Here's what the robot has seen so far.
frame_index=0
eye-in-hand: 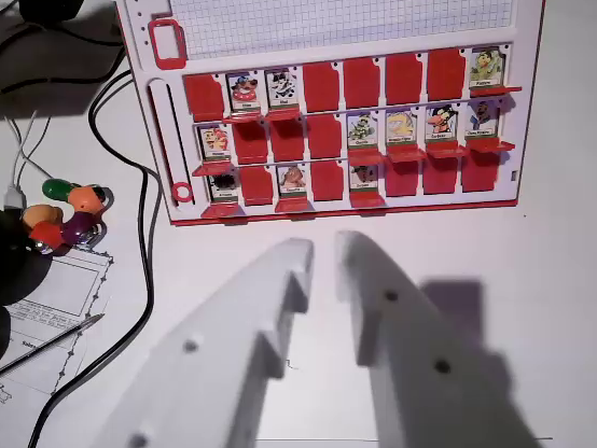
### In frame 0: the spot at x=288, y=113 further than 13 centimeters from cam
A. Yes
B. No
A

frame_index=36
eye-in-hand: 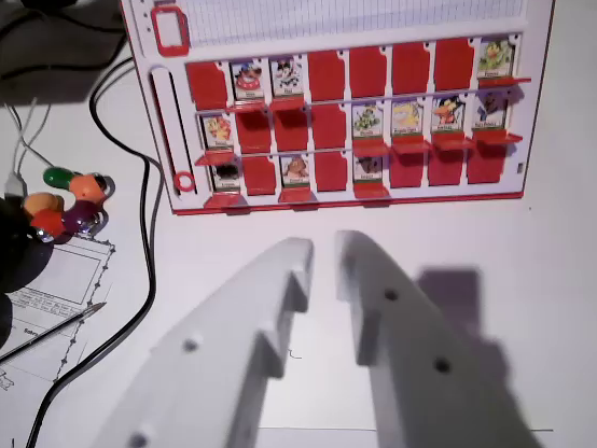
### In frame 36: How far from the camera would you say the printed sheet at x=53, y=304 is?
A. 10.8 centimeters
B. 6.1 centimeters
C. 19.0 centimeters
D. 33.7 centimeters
D

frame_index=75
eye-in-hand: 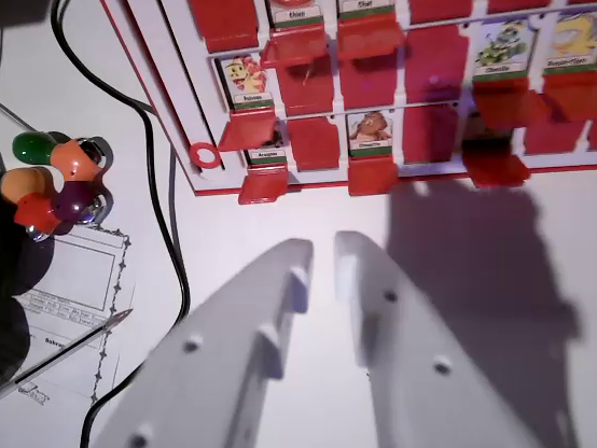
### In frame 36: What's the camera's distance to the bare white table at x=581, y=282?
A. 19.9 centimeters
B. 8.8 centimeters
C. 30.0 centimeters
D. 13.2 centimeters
C

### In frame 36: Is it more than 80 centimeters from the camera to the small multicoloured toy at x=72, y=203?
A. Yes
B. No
B

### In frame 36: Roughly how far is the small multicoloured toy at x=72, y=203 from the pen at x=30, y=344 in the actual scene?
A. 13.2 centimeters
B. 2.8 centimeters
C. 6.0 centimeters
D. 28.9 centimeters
A

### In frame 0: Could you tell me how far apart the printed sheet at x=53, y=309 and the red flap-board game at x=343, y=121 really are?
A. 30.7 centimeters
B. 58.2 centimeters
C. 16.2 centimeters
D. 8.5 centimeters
A

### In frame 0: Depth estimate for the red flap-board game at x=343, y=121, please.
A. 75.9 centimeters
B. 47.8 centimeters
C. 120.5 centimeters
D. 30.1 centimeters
D

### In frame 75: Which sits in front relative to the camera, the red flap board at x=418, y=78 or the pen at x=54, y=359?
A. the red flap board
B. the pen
A

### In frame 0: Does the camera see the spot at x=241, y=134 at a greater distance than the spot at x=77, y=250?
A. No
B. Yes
A

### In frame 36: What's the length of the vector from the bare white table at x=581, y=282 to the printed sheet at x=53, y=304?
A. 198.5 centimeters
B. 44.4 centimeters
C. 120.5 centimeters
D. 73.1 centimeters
B

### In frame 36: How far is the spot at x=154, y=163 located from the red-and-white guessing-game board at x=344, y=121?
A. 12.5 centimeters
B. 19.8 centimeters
B

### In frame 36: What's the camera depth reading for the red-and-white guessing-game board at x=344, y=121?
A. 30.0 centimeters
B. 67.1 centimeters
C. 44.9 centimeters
A

